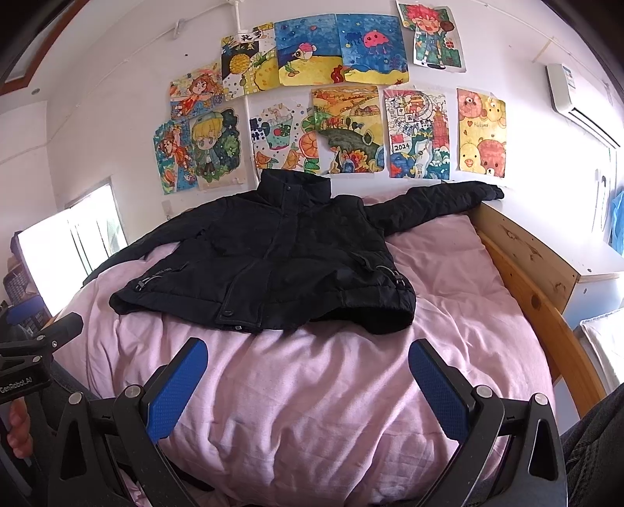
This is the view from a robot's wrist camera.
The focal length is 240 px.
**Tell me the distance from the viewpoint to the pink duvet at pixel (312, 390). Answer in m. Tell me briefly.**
The camera is 0.200 metres from the pink duvet at pixel (312, 390).

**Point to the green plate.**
I don't see any green plate in this image.

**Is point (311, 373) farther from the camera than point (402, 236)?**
no

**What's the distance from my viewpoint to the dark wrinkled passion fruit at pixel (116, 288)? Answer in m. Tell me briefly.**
This photo doesn't show any dark wrinkled passion fruit.

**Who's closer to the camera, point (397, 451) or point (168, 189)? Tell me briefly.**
That would be point (397, 451).

